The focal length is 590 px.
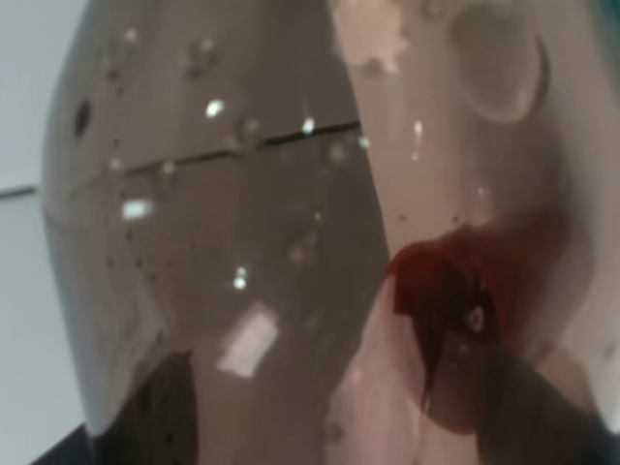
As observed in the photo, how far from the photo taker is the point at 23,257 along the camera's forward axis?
420 millimetres
